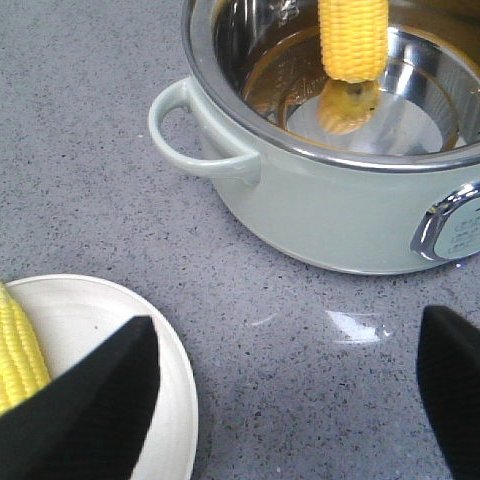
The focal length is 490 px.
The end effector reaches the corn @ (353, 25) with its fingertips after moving 4.1 centimeters right, 7.1 centimeters up and 20.2 centimeters forward.
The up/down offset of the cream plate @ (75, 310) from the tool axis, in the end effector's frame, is 10.6 centimeters down.
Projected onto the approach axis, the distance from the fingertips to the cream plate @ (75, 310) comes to 18.7 centimeters.
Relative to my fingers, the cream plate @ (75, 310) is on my left.
